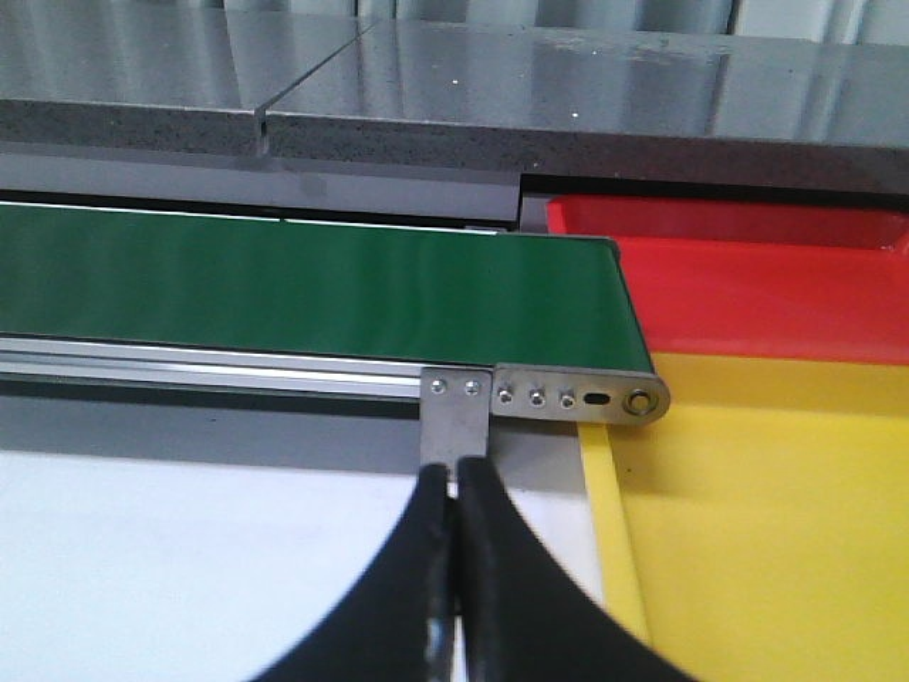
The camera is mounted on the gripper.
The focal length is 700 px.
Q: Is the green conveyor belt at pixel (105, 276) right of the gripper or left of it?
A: left
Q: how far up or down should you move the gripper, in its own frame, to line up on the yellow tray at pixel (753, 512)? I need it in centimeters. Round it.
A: 13 centimeters down
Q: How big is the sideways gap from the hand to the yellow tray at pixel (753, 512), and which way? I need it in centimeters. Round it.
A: 14 centimeters right
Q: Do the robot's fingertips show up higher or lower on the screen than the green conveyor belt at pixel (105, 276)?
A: lower
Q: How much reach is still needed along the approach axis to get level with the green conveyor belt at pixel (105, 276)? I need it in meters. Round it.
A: approx. 0.27 meters
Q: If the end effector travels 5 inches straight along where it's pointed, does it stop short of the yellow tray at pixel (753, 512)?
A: yes
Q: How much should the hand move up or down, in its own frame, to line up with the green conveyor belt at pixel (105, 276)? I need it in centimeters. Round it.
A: 4 centimeters down
